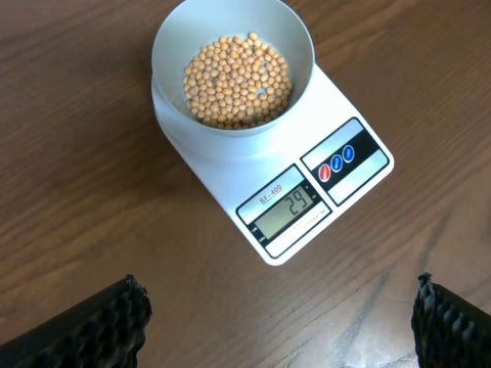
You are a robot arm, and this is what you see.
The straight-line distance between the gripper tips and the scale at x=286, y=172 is 0.205 meters.
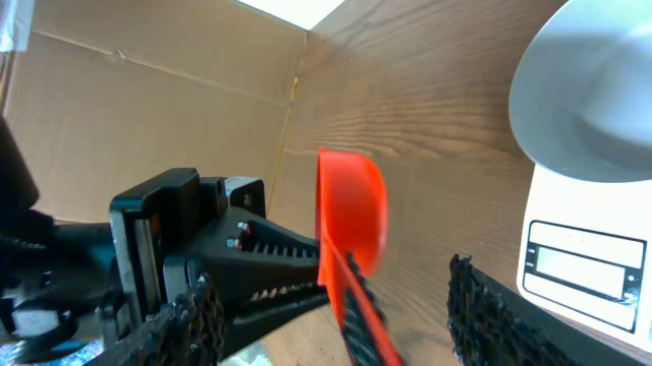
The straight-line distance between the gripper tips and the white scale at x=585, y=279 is 0.211 meters.
